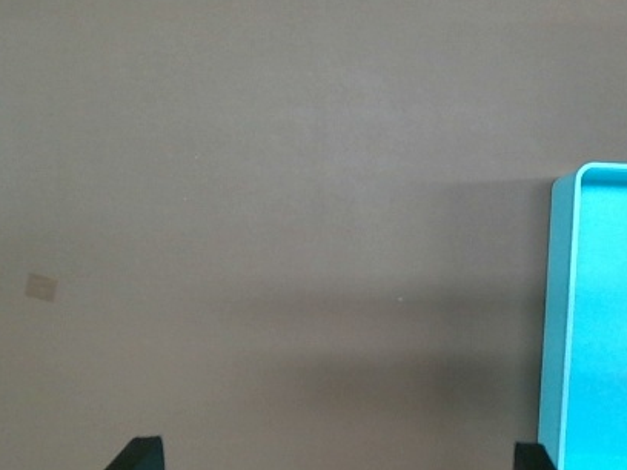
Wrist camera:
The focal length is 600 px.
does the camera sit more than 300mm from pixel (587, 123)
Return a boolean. True
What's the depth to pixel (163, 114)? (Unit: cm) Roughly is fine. Roughly 60cm
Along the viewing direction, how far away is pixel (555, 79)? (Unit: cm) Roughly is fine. Roughly 55cm
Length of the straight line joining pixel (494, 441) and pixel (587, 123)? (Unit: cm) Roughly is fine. Roughly 33cm
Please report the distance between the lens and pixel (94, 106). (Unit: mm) Roughly 603mm
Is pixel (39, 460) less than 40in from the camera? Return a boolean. True
